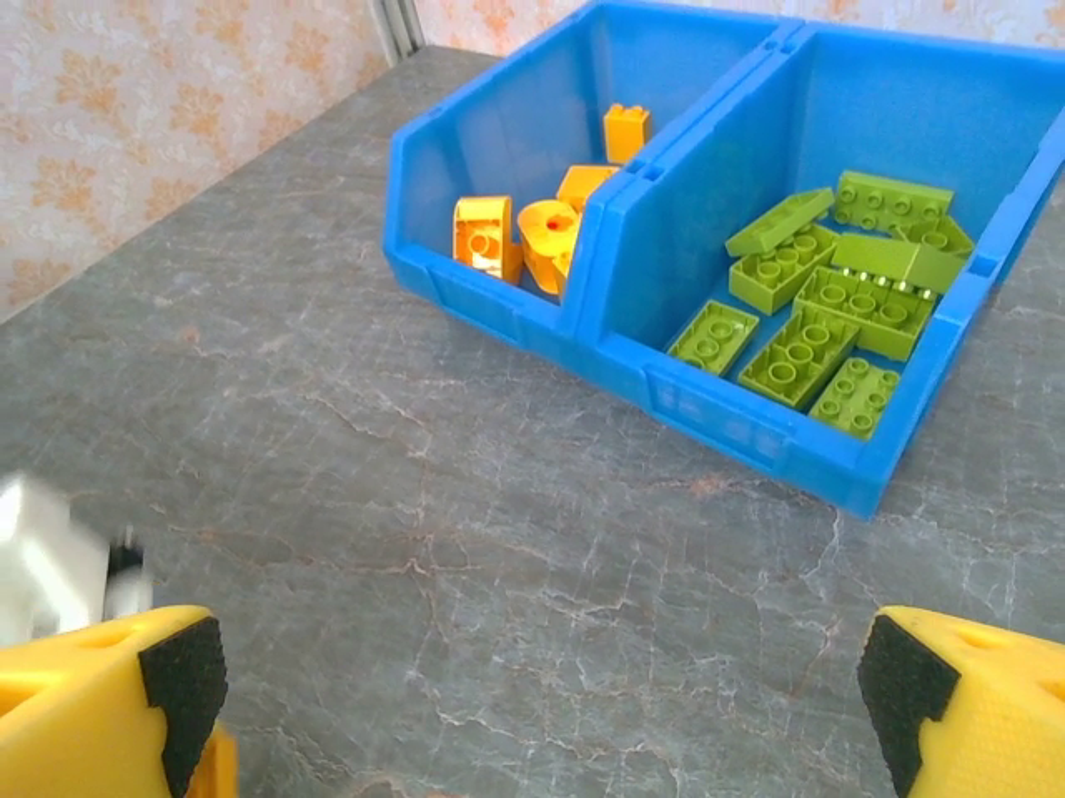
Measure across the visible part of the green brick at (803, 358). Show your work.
Real size ≈ 3.6 cm
Edge pixels: (774, 335), (828, 378)
Apparent size = √((828 − 774)² + (378 − 335)²) = 69 px
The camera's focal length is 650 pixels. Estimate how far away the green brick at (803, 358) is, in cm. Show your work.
Distance = focal length × real size ÷ apparent size = 650 × 3.6 ÷ 69 = 33.9 cm
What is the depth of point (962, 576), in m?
0.276
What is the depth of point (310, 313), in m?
0.463
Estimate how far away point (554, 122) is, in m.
0.457
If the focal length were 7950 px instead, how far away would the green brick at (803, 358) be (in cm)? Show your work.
Distance = focal length × real size ÷ apparent size = 7950 × 3.6 ÷ 69 = 414.8 cm
